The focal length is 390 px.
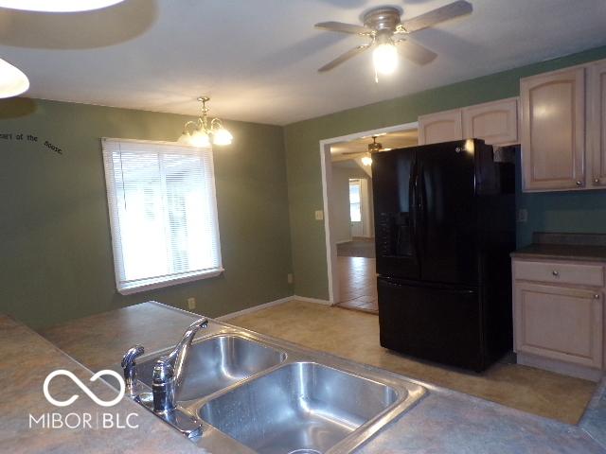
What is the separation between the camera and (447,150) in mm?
2703

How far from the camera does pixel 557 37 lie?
2.51 metres

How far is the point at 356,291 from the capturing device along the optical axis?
5.26 meters

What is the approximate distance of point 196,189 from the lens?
4148 mm

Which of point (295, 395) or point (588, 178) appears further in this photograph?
point (588, 178)

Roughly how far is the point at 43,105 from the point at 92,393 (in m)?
3.15

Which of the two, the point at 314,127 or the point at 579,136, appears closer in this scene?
the point at 579,136

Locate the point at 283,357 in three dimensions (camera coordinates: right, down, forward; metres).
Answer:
(-0.07, 0.44, 1.32)

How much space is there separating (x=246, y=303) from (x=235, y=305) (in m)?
0.16

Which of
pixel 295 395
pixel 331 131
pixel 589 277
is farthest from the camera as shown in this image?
pixel 331 131

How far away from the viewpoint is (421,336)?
2965 mm

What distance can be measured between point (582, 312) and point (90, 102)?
4146 mm

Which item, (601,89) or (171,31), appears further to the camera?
(601,89)

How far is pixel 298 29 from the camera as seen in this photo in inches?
86.0

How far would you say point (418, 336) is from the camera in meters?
2.98

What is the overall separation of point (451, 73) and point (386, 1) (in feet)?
4.83

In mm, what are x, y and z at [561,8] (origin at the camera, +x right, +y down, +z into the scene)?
(1398, -1187, 2094)

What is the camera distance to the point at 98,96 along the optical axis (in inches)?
128

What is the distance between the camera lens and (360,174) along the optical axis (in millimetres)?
11195

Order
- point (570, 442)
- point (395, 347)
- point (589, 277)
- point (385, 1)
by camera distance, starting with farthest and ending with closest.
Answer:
1. point (395, 347)
2. point (589, 277)
3. point (385, 1)
4. point (570, 442)

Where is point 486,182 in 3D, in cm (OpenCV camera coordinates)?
(129, -32, 272)

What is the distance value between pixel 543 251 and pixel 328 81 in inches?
82.3

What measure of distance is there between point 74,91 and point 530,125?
3.49 meters
